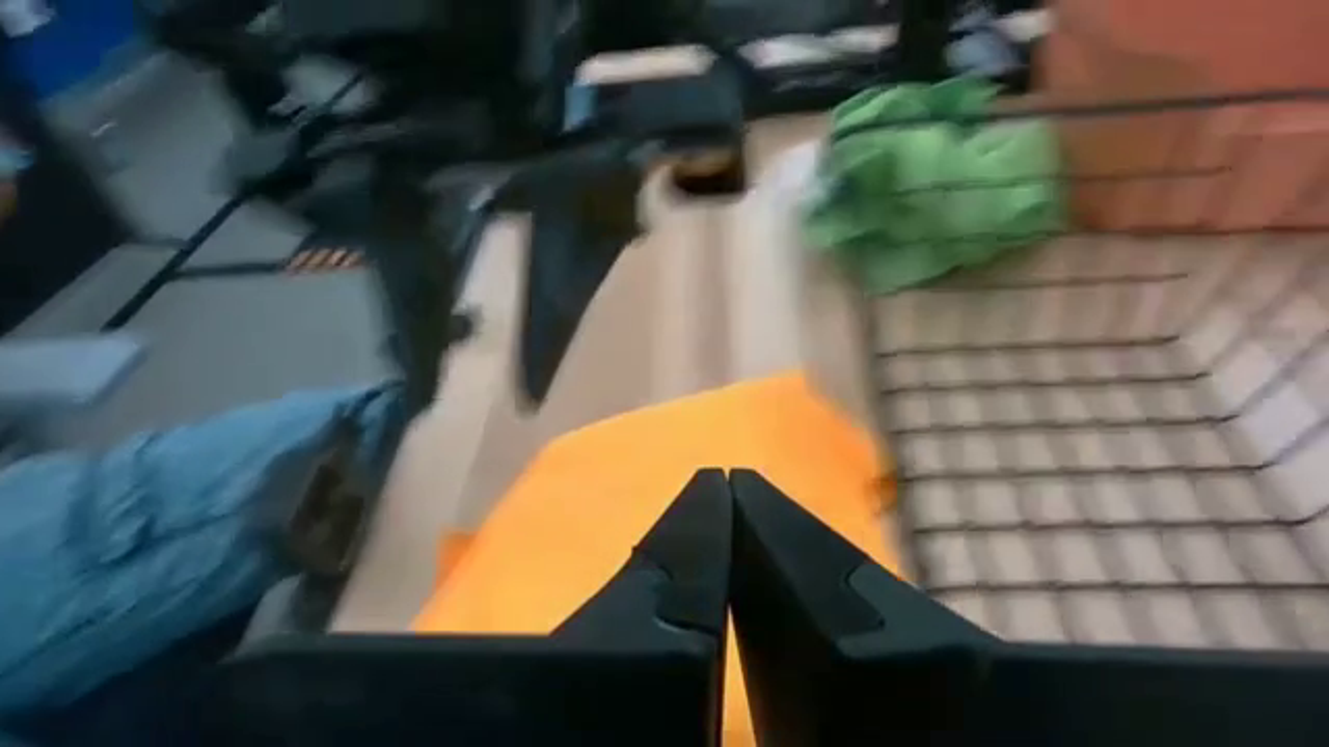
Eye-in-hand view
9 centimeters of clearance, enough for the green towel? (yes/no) No
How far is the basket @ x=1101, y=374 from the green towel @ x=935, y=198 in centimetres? About 13.3 centimeters
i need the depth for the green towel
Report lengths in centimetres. About 39.5 centimeters
